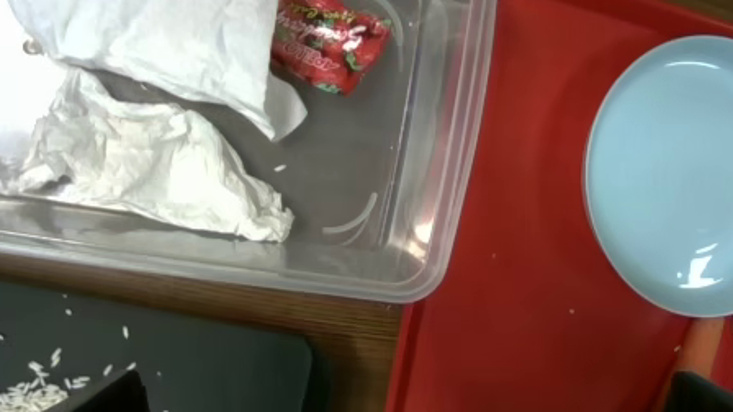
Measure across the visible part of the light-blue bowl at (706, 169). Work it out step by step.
Actual span ~ 18.7 cm
Edge pixels: (705, 36), (705, 316)
Apparent span = 316 - 36 = 280 px
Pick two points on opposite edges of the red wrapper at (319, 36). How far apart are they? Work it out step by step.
Actual span ~ 4.9 cm
Edge pixels: (297, 76), (341, 1)
Apparent span = sqrt((341 - 297)**2 + (76 - 1)**2) = 87 px
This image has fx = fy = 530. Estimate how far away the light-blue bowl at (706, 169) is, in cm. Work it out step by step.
Depth = focal length * actual span / apparent span = 530 * 18.7 / 280 = 35.4 cm
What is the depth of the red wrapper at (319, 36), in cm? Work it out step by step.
Depth = focal length * actual span / apparent span = 530 * 4.9 / 87 = 29.9 cm
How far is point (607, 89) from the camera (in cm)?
35.4
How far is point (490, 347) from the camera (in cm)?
33.8
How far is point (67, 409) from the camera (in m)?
0.07
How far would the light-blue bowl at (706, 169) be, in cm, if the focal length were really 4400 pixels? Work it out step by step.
Depth = focal length * actual span / apparent span = 4400 * 18.7 / 280 = 293.9 cm
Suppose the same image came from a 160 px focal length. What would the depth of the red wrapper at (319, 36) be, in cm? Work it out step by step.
Depth = focal length * actual span / apparent span = 160 * 4.9 / 87 = 9.0 cm
